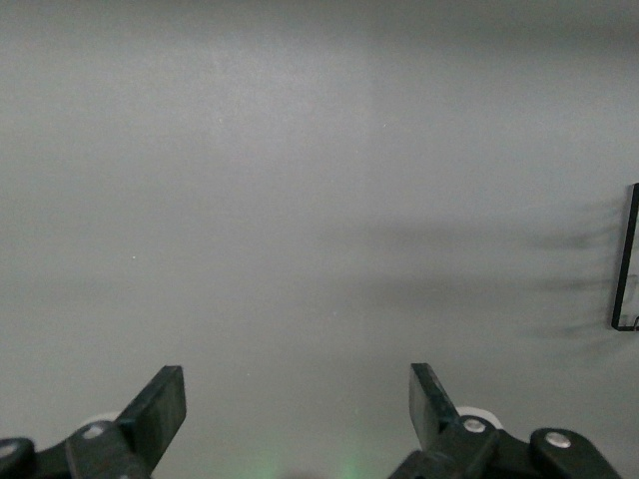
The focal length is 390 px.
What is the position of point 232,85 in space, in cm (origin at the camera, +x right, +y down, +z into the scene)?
(-12.4, -21.8, 52.9)

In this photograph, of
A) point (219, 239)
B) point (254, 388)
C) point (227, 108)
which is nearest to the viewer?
point (227, 108)

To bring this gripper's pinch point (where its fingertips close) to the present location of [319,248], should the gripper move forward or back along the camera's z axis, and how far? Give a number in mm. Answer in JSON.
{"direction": "forward", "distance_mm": 420}

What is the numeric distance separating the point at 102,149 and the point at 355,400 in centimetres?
55.7

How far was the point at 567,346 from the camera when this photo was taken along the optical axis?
60.9cm

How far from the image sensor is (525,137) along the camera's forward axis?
20.92 inches

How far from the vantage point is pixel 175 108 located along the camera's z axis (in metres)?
0.54

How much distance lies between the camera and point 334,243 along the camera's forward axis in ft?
1.91

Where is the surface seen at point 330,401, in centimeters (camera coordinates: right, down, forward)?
(1.4, 26.7, 65.1)

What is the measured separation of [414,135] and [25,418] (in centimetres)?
81.7

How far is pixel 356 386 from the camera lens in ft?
2.11

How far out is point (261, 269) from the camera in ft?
1.96

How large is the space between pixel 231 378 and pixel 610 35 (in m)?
0.74

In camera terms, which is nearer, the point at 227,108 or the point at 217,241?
the point at 227,108

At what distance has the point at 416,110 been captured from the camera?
1.732 feet

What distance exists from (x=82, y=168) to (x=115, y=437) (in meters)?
0.57

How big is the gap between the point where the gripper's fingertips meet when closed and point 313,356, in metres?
0.48

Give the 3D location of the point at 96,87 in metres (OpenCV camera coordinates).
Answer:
(-0.316, -0.219, 0.536)

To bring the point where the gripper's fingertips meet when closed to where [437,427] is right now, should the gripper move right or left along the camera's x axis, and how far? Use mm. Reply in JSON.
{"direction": "right", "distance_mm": 45}

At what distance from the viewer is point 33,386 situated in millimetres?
667

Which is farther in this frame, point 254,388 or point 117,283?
point 254,388

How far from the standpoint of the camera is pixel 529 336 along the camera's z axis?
60.7cm

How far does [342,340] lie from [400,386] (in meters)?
0.13

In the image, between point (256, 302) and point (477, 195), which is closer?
point (477, 195)

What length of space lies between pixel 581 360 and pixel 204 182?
0.65 metres

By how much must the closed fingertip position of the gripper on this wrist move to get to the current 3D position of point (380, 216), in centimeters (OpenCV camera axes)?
(9.6, -10.3, 40.3)

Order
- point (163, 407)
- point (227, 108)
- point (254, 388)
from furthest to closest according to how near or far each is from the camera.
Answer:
point (254, 388), point (227, 108), point (163, 407)
